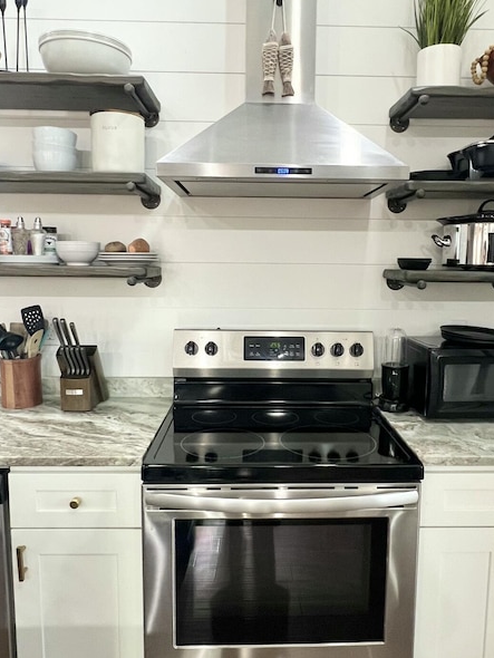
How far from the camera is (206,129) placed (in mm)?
1687

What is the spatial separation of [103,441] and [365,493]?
820mm

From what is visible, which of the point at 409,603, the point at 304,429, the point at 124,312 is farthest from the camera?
the point at 124,312

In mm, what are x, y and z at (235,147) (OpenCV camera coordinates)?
(-34, -573, 1648)

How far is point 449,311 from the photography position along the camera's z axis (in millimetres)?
2169

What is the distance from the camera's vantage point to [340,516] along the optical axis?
1.49 meters

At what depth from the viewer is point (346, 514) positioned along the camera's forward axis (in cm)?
148

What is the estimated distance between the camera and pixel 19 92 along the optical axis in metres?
1.90

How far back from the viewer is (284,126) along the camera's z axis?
5.63 feet

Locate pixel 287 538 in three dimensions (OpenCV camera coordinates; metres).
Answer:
(0.12, 0.60, 1.51)

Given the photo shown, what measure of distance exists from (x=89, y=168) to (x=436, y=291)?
4.91 ft

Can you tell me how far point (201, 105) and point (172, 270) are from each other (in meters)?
0.67

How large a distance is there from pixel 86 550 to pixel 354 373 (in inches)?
43.2

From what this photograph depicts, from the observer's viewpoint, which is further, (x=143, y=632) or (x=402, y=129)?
(x=402, y=129)

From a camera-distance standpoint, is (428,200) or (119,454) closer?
(119,454)

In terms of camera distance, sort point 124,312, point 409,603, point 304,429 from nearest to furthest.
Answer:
point 409,603
point 304,429
point 124,312

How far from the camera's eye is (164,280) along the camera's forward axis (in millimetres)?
2176

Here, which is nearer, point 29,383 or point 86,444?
point 86,444

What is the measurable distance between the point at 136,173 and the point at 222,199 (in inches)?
16.0

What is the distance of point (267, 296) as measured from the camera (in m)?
2.17

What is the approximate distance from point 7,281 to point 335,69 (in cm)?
158

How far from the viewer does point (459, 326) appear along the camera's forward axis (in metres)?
2.07

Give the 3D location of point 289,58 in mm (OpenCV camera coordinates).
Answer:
(145, -918, 1760)
